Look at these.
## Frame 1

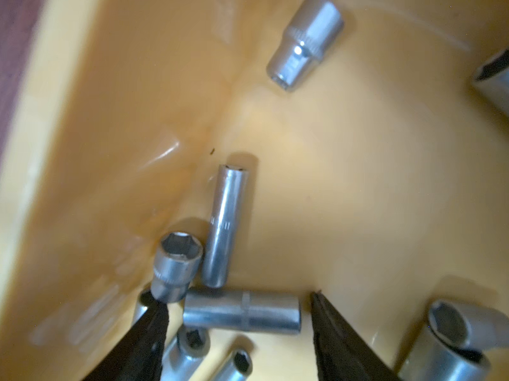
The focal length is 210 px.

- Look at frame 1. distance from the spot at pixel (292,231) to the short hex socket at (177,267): 48mm
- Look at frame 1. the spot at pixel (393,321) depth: 98mm
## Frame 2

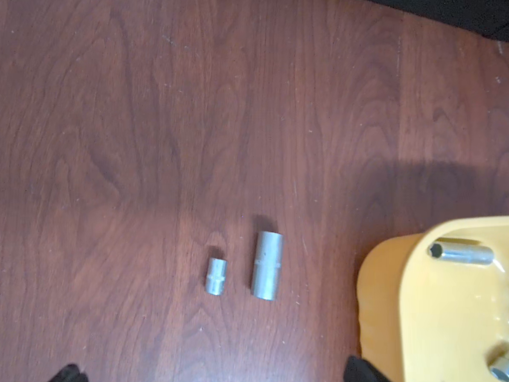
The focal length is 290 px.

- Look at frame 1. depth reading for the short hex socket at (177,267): 82mm
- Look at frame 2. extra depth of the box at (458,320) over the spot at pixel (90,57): 46mm
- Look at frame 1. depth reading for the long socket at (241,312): 89mm
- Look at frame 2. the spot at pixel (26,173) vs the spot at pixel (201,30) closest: the spot at pixel (26,173)
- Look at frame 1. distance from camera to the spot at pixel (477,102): 80mm
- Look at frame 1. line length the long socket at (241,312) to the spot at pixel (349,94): 89mm
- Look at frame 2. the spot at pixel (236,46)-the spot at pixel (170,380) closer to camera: the spot at pixel (170,380)
